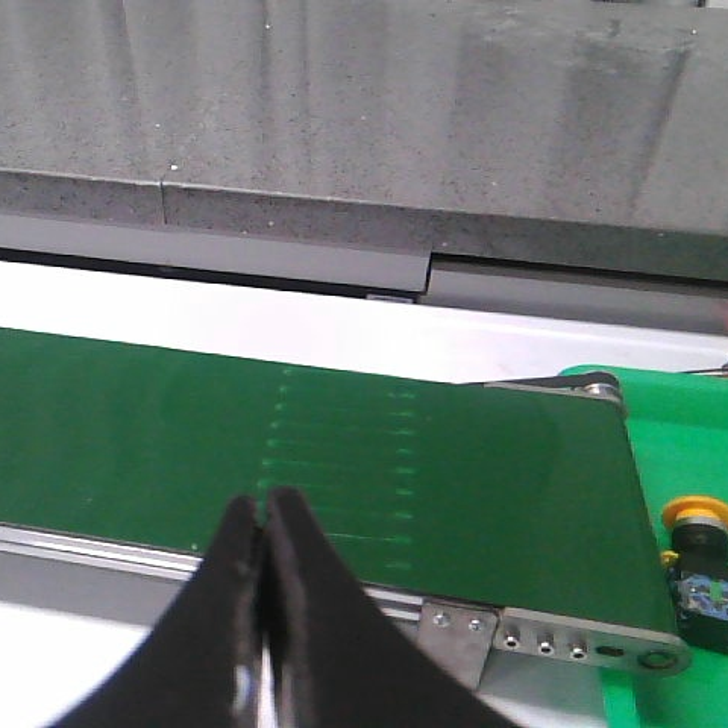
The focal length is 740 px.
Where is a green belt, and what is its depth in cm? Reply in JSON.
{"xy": [158, 439], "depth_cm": 41.9}
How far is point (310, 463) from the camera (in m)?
0.405
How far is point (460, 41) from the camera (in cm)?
88.8
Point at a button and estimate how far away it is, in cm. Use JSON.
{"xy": [702, 558], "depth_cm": 40.1}
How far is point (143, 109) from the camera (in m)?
0.725
